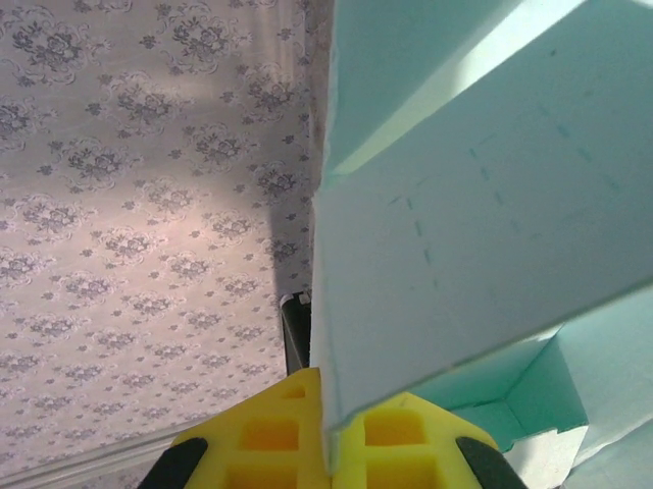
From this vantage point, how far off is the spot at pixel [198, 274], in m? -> 0.57
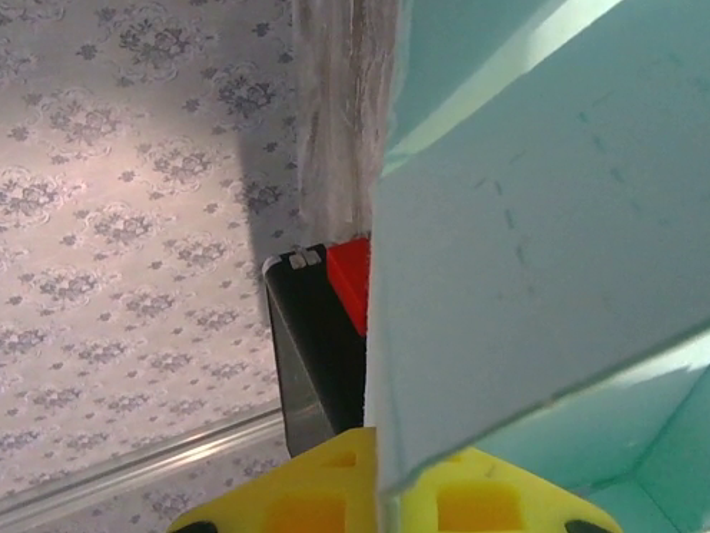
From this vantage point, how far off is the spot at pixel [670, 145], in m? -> 0.06
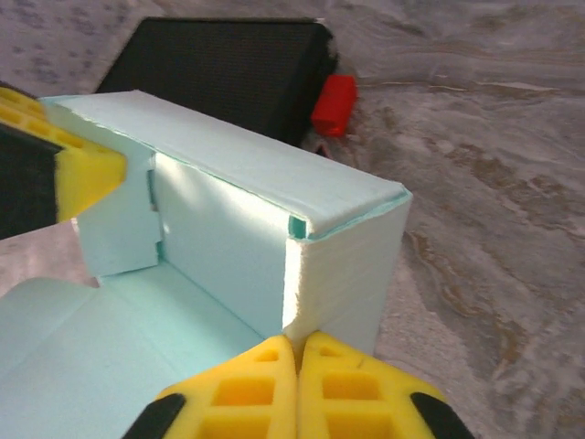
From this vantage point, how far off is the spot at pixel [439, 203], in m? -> 0.33
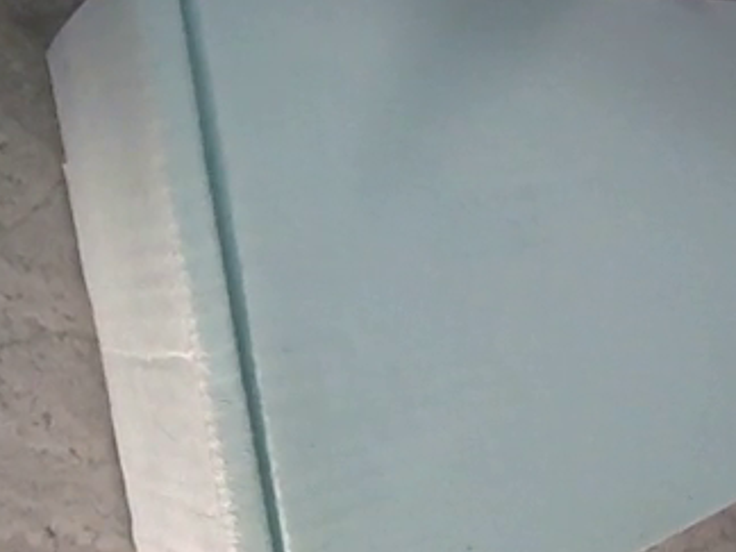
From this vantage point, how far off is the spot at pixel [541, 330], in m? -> 0.15
